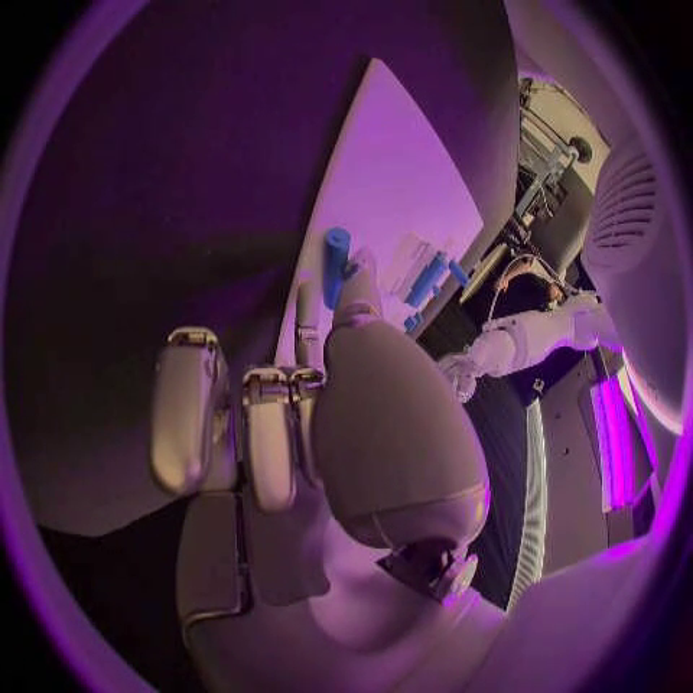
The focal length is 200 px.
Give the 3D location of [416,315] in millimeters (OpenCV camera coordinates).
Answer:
(147, -48, 364)

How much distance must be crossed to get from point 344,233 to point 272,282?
0.163ft

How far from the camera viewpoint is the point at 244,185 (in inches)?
2.57

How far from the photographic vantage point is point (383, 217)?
12.6 centimetres

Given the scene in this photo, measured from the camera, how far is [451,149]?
10.8 centimetres

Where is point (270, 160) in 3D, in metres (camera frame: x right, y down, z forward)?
(-0.030, -0.062, 0.064)

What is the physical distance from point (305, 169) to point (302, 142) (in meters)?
0.011

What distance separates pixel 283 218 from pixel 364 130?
54 millimetres

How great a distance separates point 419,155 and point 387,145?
0.033 metres

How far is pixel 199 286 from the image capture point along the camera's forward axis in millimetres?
83

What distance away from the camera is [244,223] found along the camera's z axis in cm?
7.7

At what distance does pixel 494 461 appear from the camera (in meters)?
1.435

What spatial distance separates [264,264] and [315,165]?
0.167ft

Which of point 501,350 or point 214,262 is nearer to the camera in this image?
point 214,262

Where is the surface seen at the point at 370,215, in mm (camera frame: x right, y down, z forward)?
(19, -69, 118)

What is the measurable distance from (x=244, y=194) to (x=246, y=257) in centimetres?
2.9

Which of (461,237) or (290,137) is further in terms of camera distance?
(461,237)

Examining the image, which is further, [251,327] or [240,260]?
[251,327]

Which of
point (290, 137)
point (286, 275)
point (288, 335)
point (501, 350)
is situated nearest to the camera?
point (290, 137)

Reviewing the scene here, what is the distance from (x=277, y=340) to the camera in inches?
6.17

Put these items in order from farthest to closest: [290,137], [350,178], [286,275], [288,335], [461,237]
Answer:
[461,237]
[288,335]
[286,275]
[350,178]
[290,137]

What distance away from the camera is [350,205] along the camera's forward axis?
103mm

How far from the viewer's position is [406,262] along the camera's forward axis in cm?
17.7
